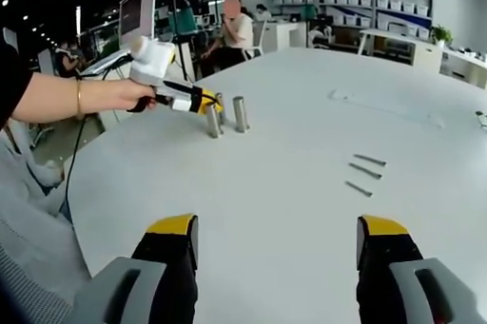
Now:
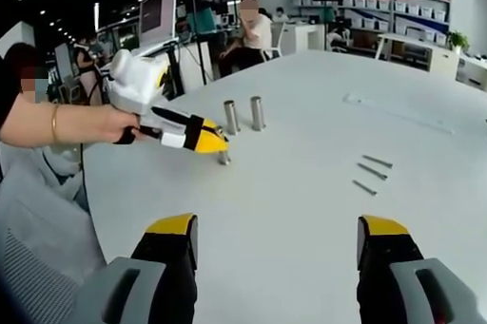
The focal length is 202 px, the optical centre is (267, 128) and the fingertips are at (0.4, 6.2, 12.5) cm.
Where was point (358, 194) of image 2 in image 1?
[352, 195]
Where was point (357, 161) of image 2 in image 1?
[348, 160]
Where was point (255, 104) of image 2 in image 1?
[238, 104]
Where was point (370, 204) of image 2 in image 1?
[365, 204]
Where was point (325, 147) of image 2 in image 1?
[314, 147]
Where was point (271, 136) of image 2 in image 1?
[258, 136]
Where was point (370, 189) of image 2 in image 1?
[364, 190]
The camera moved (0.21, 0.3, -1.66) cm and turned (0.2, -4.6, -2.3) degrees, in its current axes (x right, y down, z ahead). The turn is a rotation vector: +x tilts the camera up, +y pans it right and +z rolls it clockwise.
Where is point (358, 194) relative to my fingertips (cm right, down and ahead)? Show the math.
Same point in image 1: (352, 195)
Lens distortion: too large to triangulate
Depth ≈ 23.7 cm
Right of the camera ≈ 12.0 cm
Down from the camera ≈ 8.7 cm
From the fingertips = (right, down, depth) - fingertips = (12.0, 8.7, 23.7) - (0.4, 6.2, 12.5) = (11.6, 2.5, 11.2) cm
Would closing now pinch that exact spot? no
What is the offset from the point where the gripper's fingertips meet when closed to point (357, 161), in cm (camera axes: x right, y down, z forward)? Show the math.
Same point in image 1: (348, 160)
Lens distortion: small
With the camera's turn undone = (348, 160) rotated by (-0.2, 4.6, 2.3) degrees = (366, 166)
Disparity in x = 366 - 357 = 9 px, too small to triangulate
Depth ≈ 29.1 cm
Right of the camera ≈ 14.0 cm
Down from the camera ≈ 5.1 cm
From the fingertips = (right, down, depth) - fingertips = (14.0, 5.1, 29.1) - (0.4, 6.2, 12.5) = (13.6, -1.1, 16.6) cm
Would closing now pinch that exact spot? no
